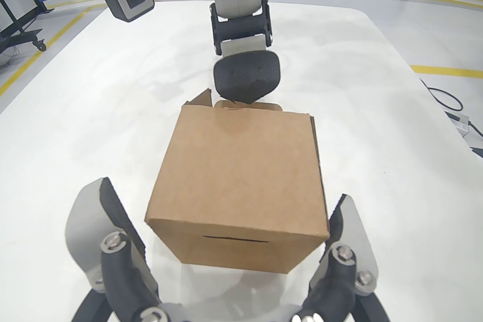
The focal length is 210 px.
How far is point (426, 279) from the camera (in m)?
0.15
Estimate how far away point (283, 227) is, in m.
0.09
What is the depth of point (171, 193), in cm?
9.9
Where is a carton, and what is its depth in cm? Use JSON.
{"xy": [238, 178], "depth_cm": 10.0}
